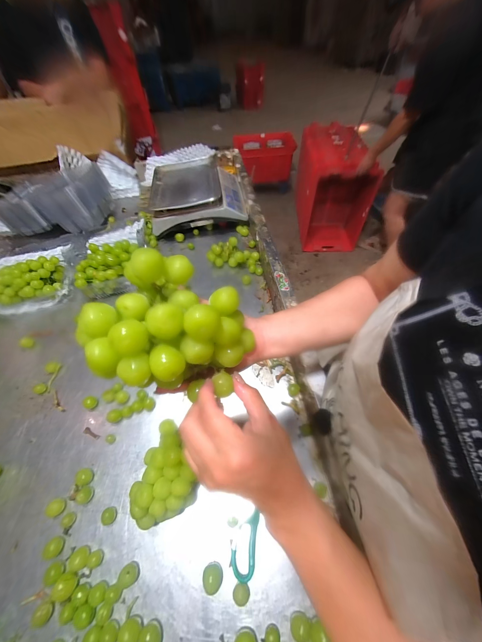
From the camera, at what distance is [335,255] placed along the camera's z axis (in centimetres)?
190.8

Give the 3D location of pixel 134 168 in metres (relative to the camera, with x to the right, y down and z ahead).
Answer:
(-0.472, -0.675, 1.015)

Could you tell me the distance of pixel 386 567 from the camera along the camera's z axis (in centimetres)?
15.7

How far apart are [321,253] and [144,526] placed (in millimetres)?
1999

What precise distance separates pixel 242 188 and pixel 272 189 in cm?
177.9

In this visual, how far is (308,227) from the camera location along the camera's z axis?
204.0 cm

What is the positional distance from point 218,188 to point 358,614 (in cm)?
96.4

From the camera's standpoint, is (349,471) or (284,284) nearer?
(349,471)

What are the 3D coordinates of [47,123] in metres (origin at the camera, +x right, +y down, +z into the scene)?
(-0.813, -0.830, 0.965)

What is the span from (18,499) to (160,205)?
2.435ft

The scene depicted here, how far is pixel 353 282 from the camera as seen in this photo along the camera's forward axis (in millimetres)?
325

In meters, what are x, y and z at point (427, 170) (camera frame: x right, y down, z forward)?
(0.987, -0.799, 1.215)

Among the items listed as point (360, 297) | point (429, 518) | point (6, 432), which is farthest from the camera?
point (6, 432)

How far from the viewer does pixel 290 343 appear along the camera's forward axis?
276 millimetres

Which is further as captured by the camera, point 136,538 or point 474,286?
point 136,538

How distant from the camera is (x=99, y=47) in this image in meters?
1.085

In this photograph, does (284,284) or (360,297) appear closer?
(360,297)

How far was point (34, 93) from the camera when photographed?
1169 millimetres

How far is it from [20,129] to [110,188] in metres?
0.397

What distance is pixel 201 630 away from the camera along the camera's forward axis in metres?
0.311

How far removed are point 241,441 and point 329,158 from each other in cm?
188.5

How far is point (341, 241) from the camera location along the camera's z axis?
6.176 feet

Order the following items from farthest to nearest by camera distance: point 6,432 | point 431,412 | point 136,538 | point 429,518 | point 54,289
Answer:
1. point 54,289
2. point 6,432
3. point 136,538
4. point 431,412
5. point 429,518
